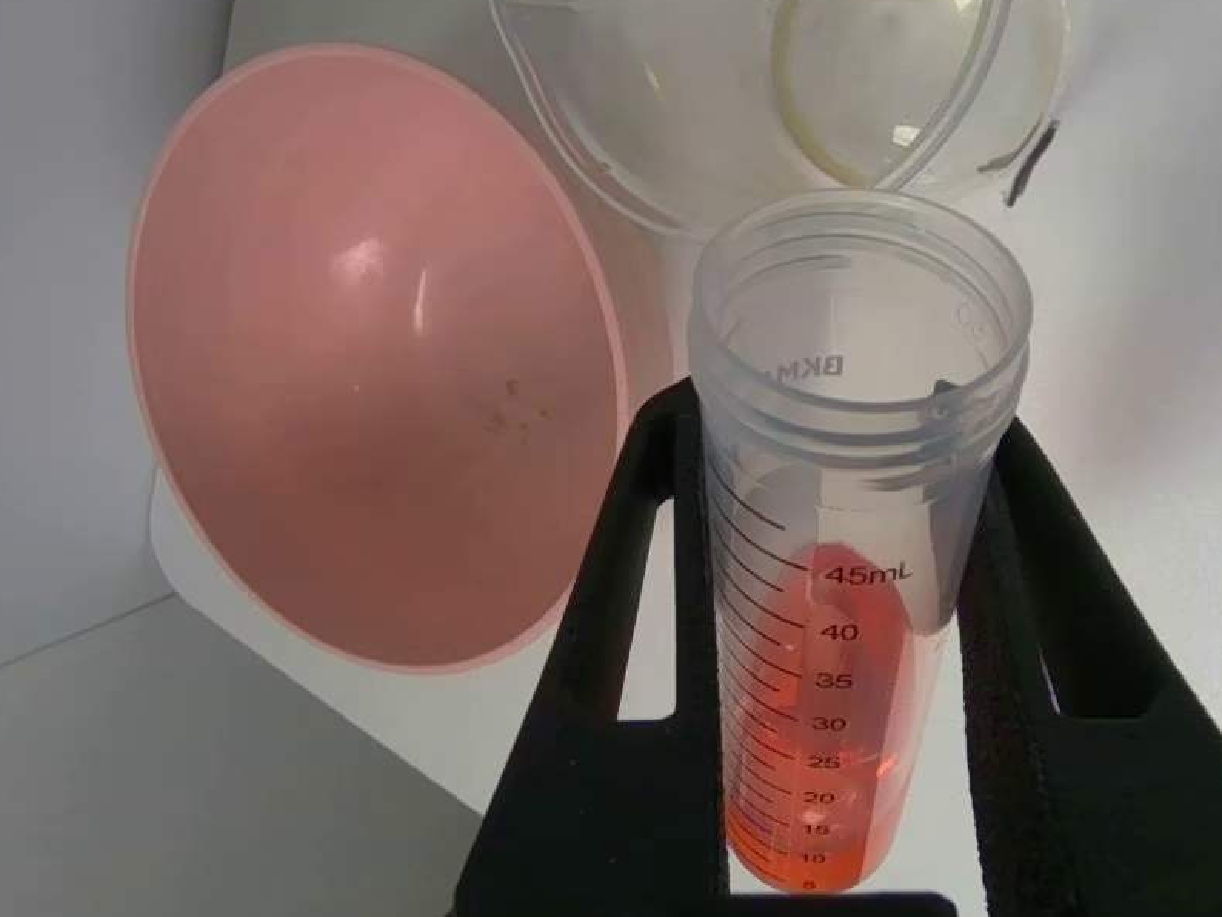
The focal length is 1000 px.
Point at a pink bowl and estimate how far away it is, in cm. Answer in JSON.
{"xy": [387, 385], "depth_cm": 30.2}
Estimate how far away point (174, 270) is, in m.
0.259
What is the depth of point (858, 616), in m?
0.108
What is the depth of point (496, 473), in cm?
30.1
